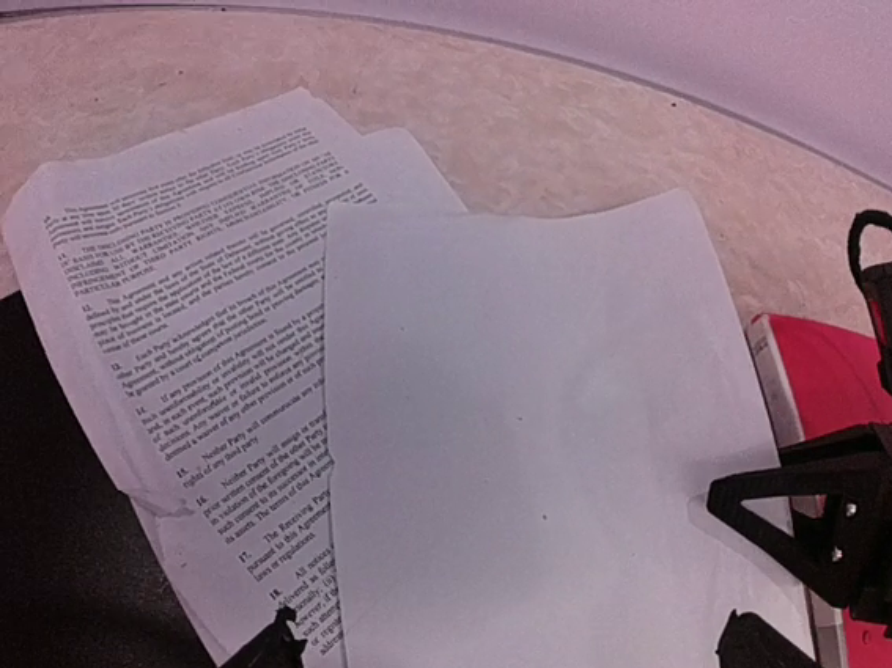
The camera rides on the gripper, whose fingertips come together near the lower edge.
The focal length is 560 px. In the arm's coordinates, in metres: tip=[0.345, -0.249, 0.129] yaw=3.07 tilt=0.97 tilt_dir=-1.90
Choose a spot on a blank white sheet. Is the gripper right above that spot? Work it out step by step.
Blank white sheet: at (543, 385)
Going straight down, the gripper lands at: (409, 645)
Offset right in the picture ≈ 0.061 m
Offset up in the picture ≈ 0.118 m
Picture right, in the arm's axes = (cos(yaw), sin(yaw)) = (cos(3.07), sin(3.07)) = (-0.997, 0.072)
Picture up, in the arm's axes = (-sin(yaw), cos(yaw)) = (-0.072, -0.997)
Move = offset right × picture right + offset up × picture up = 0.061 × (-0.997, 0.072) + 0.118 × (-0.072, -0.997) = (-0.069, -0.113) m
Goal = tip + move = (0.345, -0.249) + (-0.069, -0.113) = (0.276, -0.362) m
Distance to move = √((-0.069)² + (-0.113)²) = 0.132 m
Lined up (within 0.02 m)? 0.132 ≥ 0.02, so no
